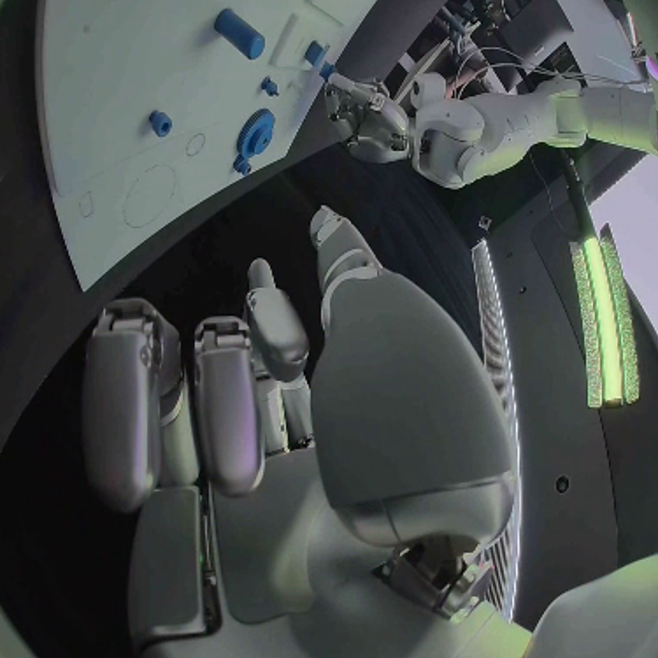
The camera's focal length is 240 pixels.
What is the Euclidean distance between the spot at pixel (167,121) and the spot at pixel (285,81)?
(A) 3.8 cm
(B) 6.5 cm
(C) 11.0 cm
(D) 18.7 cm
(D) 18.7 cm
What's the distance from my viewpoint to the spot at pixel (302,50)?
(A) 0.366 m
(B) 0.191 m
(B) 0.191 m
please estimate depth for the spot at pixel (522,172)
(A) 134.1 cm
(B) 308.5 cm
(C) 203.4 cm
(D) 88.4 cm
(C) 203.4 cm
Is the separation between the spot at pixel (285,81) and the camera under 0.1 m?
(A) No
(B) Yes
(A) No
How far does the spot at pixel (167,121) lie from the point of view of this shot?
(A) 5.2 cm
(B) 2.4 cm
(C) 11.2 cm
(C) 11.2 cm
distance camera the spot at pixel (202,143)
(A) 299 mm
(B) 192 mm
(B) 192 mm
